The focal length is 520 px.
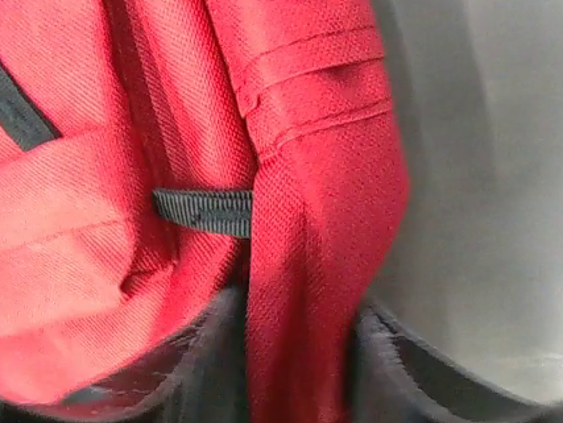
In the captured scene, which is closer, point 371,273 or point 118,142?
point 371,273

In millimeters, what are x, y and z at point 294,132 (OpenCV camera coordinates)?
(3, -18, 118)

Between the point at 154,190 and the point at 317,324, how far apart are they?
0.203 ft

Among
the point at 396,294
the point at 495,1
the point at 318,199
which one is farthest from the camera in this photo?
the point at 396,294

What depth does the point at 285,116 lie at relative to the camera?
0.12m

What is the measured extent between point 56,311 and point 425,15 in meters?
0.15

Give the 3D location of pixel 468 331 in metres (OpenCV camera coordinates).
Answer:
(0.062, 0.040, 0.166)

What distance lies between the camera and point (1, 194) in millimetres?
174

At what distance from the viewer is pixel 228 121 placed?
0.14m

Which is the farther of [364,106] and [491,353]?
[491,353]

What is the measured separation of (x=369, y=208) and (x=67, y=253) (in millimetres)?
96

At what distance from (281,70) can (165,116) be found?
44 mm

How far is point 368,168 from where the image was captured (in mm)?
123

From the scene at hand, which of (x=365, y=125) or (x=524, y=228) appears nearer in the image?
(x=365, y=125)

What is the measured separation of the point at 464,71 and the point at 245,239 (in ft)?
0.27

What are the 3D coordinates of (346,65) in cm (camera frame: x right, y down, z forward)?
(1.5, -3.4, 12.0)

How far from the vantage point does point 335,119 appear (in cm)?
11.9

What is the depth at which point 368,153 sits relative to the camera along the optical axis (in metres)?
0.12

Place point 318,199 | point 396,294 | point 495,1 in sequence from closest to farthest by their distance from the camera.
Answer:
point 318,199 → point 495,1 → point 396,294

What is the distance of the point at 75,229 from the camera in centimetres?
15.7

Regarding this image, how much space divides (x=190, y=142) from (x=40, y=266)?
0.07m

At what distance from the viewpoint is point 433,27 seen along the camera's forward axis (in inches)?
6.10

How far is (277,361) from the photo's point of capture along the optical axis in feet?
0.41
